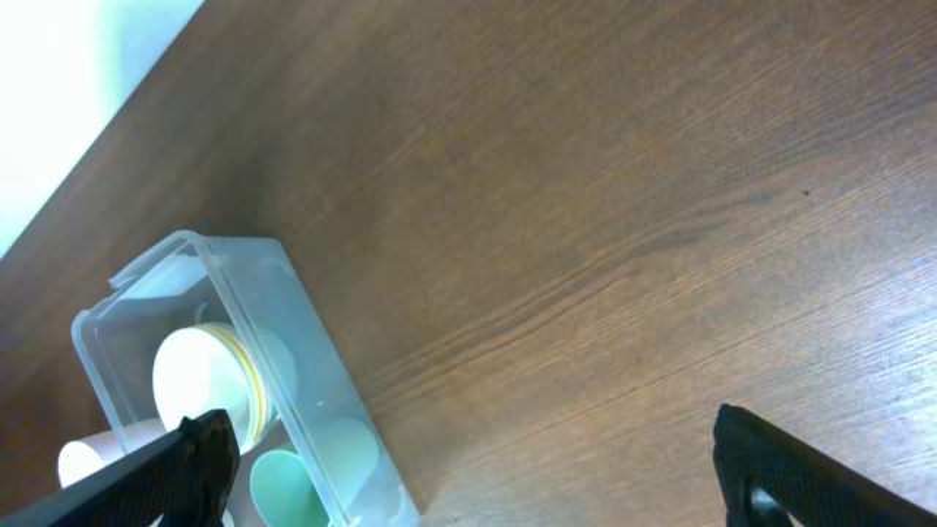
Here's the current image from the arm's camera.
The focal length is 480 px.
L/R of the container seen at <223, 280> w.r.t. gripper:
Left
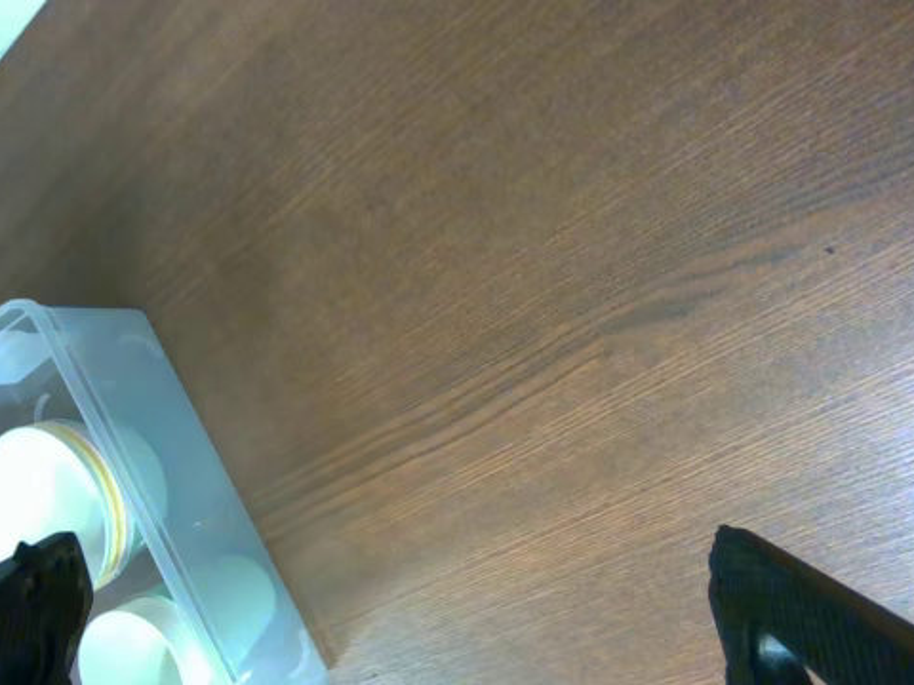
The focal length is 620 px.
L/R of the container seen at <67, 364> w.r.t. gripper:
Left
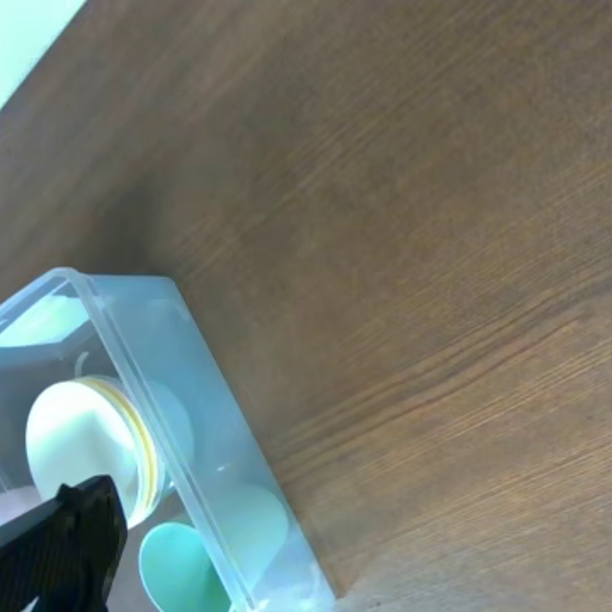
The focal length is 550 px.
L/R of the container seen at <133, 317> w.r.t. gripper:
Left
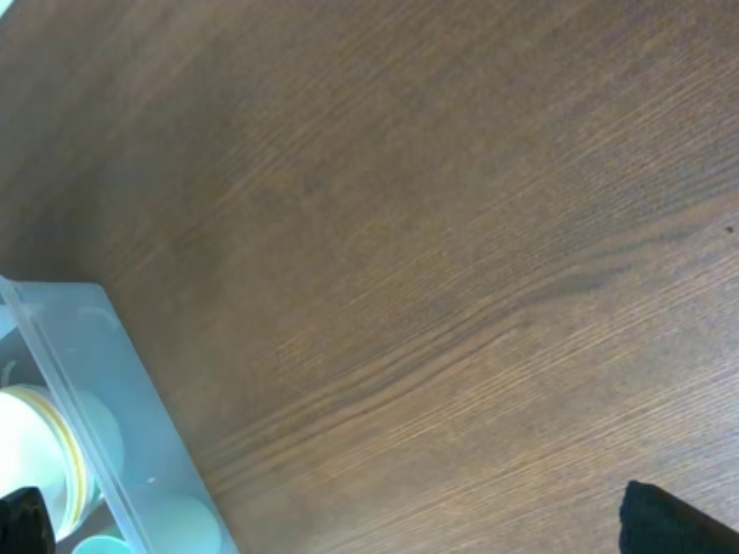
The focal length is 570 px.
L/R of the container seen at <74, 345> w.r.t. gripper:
Left
